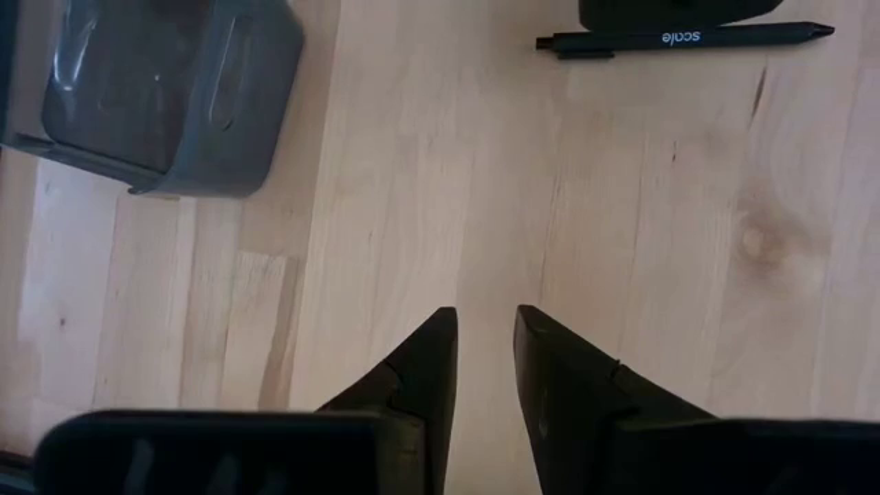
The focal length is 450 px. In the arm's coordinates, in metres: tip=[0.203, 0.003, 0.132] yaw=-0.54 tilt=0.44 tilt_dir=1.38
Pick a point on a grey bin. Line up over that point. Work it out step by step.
Grey bin: pixel (172, 88)
Where the gripper would land: (503, 301)
Gap right in the picture ≈ -0.210 m
Gap up in the picture ≈ 0.136 m
Picture right, in the arm's axes = (cos(yaw), sin(yaw)) = (cos(-0.54), sin(-0.54)) = (0.858, -0.514)
Picture up, in the arm's axes = (-sin(yaw), cos(yaw)) = (0.514, 0.858)
Move = gap right × picture right + gap up × picture up = -0.210 × (0.858, -0.514) + 0.136 × (0.514, 0.858) = (-0.110, 0.225) m
New position = tip + move = (0.203, 0.003) + (-0.110, 0.225) = (0.093, 0.228) m
Length of the move = √((-0.110)² + 0.225²) = 0.250 m
Lined up before the move (within 0.02 m)? 0.250 ≥ 0.02, so no
